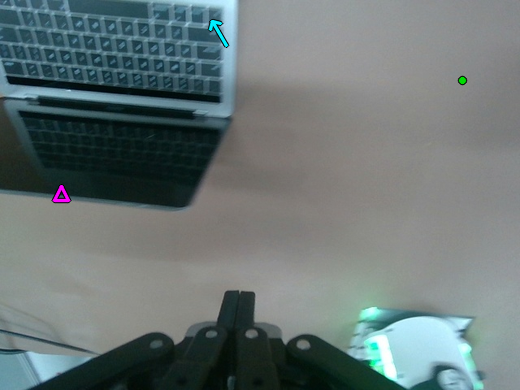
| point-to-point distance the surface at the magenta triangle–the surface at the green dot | 0.428 m |
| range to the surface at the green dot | 0.364 m |
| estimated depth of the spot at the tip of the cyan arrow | 0.344 m |
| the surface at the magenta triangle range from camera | 0.233 m |
